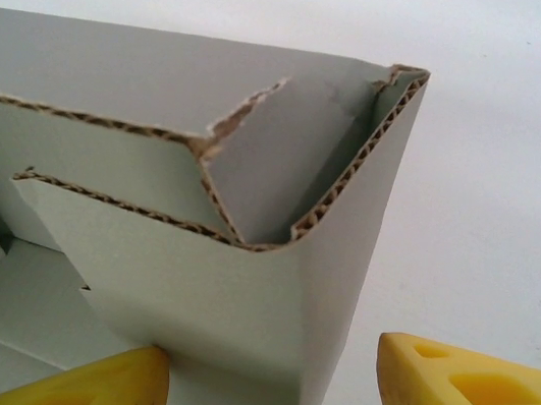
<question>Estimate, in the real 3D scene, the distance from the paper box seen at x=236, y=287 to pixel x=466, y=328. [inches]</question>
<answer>~7.8 in.</answer>
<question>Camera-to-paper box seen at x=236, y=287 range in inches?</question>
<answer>~2.6 in.</answer>
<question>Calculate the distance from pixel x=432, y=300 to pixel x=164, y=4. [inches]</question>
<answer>~12.2 in.</answer>
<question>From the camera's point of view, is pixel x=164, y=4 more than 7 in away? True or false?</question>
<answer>True.</answer>
